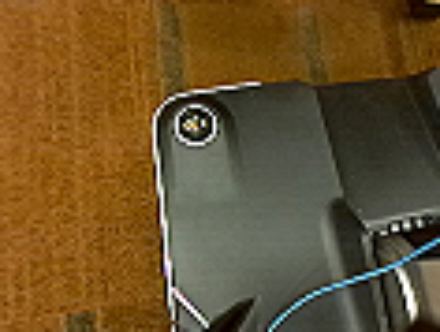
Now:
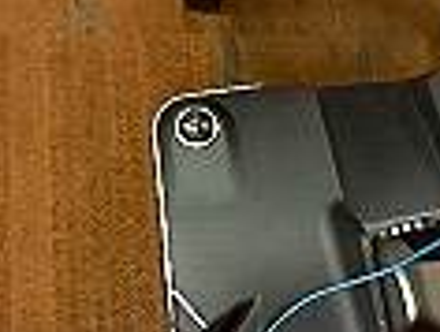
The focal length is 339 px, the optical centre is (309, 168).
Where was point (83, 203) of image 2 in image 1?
[6, 170]
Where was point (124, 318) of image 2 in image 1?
[45, 288]
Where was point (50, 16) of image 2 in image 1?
out of view
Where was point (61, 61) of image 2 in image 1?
out of view
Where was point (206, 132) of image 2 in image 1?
moved
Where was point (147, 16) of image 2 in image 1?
out of view
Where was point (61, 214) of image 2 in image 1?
out of view
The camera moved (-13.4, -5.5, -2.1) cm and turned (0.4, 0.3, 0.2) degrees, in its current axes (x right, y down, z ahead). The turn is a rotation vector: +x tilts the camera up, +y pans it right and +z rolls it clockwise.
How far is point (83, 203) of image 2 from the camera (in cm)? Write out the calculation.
Same point in image 1: (6, 170)
Lens distortion: small
Without the rotation = (6, 170) rotated by (-0.4, -0.3, -0.2) degrees = (3, 173)
Parallax in x = 3 - 83 = -80 px
Pixels from centre = 3 - 309 = -306 px
Depth = (focal length * move right - pixels from centre * move ahead) / parallax = (339 * (-13.4) - (-306) * (-2.1)) / (-80) = (-4542.6 - 642.6) / (-80) = -5185.2 / (-80) = 64.8 cm
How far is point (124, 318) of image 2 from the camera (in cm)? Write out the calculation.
Same point in image 1: (45, 288)
Lens distortion: small
Without the rotation = (45, 288) rotated by (-0.4, -0.3, -0.2) degrees = (42, 292)
Parallax in x = 42 - 124 = -82 px
Pixels from centre = 42 - 309 = -267 px
Depth = (focal length * move right - pixels from centre * move ahead) / parallax = (339 * (-13.4) - (-267) * (-2.1)) / (-82) = (-4542.6 - 560.7) / (-82) = -5103.3 / (-82) = 62.2 cm
